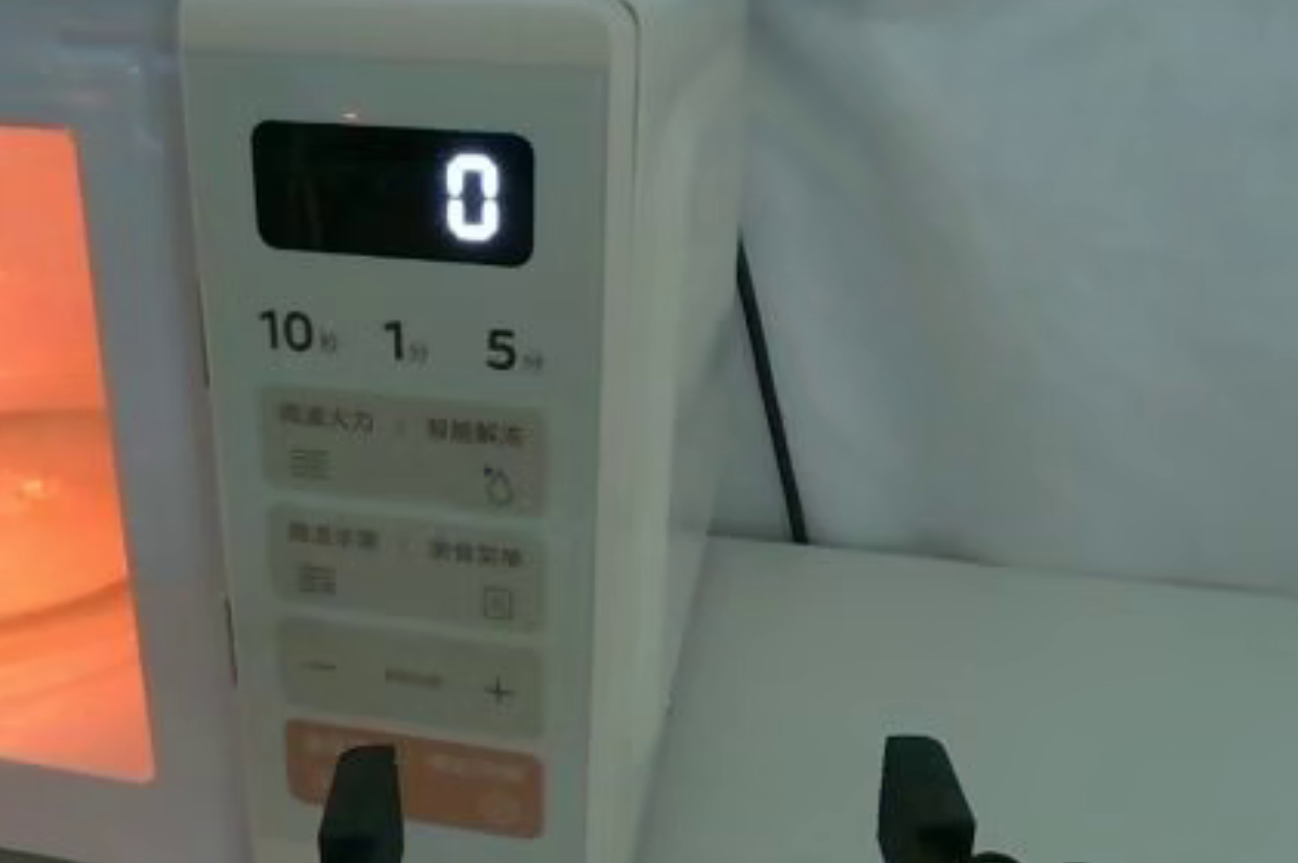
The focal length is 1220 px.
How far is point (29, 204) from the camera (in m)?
0.566
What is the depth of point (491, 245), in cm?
21.7
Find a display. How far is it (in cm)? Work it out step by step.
Position in the image: (340, 186)
Opposite edges: (254, 183), (531, 200)
Apparent span = √((531 − 254)² + (200 − 183)²) = 278 px
Physical span ≈ 5.1 cm
Distance from the camera = focal length × physical span ÷ apparent span = 1220 × 5.1 ÷ 278 = 22.4 cm
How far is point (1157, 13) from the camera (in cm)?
44.1
